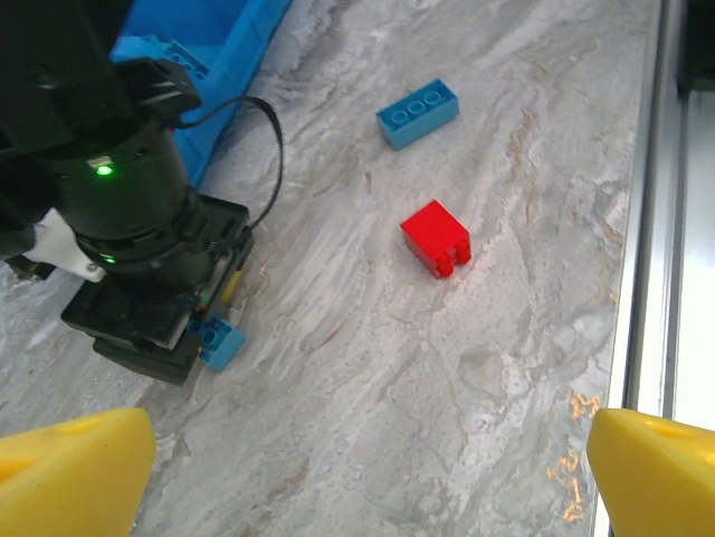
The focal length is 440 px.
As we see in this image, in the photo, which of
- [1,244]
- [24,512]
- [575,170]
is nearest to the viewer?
[24,512]

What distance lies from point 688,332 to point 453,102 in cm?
23.6

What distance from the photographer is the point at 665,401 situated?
0.250 m

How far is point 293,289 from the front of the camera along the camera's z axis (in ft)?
1.132

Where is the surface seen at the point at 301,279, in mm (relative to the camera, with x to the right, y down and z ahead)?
(-49, 8, 347)

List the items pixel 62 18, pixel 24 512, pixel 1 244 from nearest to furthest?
1. pixel 24 512
2. pixel 62 18
3. pixel 1 244

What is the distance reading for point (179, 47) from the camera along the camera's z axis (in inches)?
18.14

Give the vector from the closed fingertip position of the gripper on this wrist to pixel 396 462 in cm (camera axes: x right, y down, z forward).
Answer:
(1.9, 8.4, 17.7)

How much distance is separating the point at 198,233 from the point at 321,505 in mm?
180

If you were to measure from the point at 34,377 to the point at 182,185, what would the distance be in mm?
287

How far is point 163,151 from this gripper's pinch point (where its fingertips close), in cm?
15.4

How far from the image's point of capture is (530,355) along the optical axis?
10.96 inches

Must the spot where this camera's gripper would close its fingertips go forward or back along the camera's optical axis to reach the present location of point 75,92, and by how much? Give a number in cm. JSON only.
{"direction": "forward", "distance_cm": 3.8}

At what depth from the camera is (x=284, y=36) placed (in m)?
0.497

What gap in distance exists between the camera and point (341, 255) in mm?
347

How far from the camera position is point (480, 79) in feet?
1.287

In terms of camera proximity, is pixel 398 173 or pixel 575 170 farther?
pixel 398 173

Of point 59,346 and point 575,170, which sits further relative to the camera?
point 59,346

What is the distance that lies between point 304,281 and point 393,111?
0.541 ft

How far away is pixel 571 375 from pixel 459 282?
0.093 meters

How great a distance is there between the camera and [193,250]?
23.1 centimetres

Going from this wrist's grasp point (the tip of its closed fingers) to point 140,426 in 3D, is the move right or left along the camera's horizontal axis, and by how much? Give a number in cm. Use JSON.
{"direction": "left", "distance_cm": 4.7}

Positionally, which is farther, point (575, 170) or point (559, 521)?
point (575, 170)

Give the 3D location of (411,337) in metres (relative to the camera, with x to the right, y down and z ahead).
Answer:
(0.034, 0.047, 0.303)

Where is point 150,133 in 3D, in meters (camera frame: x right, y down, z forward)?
(-0.086, -0.055, 0.176)

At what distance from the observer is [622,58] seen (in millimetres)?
363

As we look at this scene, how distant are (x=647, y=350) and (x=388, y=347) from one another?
6.33 inches
